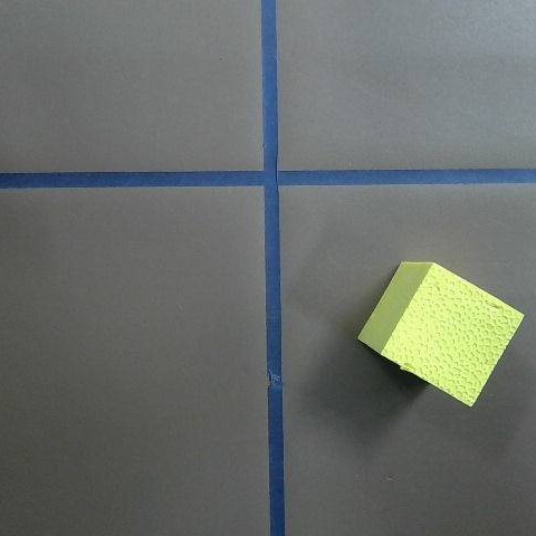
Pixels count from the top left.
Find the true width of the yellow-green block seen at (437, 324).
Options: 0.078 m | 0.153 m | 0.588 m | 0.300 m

0.078 m

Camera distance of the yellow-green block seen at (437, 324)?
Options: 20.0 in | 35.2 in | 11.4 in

11.4 in

